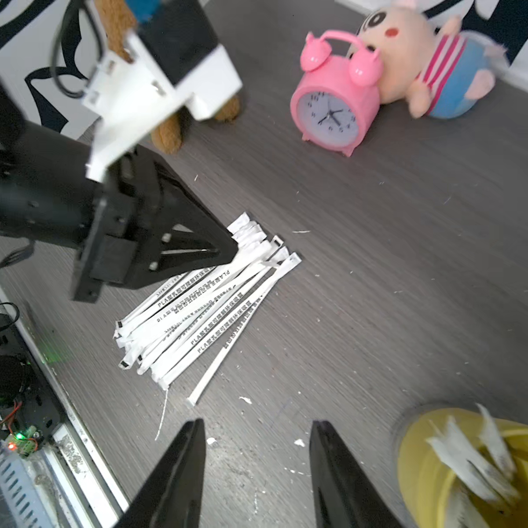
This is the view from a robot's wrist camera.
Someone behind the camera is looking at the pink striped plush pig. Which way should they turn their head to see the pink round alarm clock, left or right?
Left.

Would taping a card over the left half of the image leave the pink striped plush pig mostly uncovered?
Yes.

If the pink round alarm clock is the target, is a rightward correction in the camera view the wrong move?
No.

